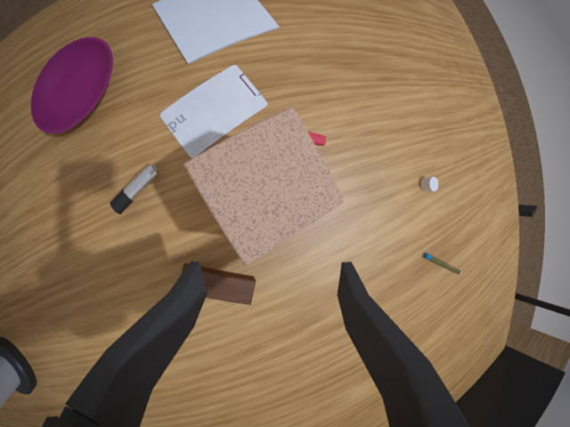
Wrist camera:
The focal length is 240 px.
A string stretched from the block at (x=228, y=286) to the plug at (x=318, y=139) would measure 15.4 cm.
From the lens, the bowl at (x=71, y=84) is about 14.8 cm away.
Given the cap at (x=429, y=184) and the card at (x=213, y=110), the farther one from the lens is the cap.
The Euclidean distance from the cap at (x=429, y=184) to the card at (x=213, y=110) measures 24.8 cm.
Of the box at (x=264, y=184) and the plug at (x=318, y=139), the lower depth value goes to the box.
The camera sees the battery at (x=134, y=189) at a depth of 16.9 cm.
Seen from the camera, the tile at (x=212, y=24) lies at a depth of 18.2 cm.
